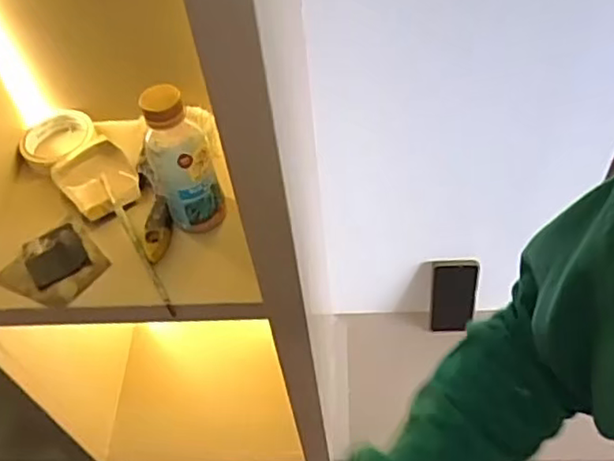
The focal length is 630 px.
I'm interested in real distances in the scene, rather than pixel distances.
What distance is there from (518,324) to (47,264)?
1.586 ft

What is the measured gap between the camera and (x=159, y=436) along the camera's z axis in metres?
1.011

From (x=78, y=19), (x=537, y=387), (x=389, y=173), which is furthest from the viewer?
(x=389, y=173)

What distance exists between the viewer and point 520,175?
0.919m

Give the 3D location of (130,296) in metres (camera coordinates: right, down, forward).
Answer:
(-0.183, 0.068, 0.653)

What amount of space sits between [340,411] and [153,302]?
0.594 metres

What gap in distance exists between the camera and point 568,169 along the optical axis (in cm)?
92.4

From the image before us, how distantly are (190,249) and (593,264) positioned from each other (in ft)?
1.544

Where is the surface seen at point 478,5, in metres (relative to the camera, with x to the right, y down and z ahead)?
(0.174, -0.229, 0.641)

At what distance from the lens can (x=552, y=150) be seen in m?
0.888

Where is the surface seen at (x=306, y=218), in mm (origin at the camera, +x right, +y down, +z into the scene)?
(-1, -19, 972)

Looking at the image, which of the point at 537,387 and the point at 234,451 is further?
the point at 234,451

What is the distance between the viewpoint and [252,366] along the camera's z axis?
1.040m

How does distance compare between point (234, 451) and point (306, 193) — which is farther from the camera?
point (234, 451)

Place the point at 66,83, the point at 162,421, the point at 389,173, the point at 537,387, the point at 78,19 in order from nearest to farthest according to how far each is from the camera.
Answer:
1. the point at 537,387
2. the point at 78,19
3. the point at 66,83
4. the point at 389,173
5. the point at 162,421

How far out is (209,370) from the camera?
103.0 cm

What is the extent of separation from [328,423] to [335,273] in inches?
10.99

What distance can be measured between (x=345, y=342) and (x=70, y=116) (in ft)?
2.075

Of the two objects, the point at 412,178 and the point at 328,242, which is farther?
the point at 328,242

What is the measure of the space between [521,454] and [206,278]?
35.0 centimetres

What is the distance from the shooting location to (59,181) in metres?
0.726

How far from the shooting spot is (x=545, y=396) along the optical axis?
0.452 m

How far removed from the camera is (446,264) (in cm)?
106.1
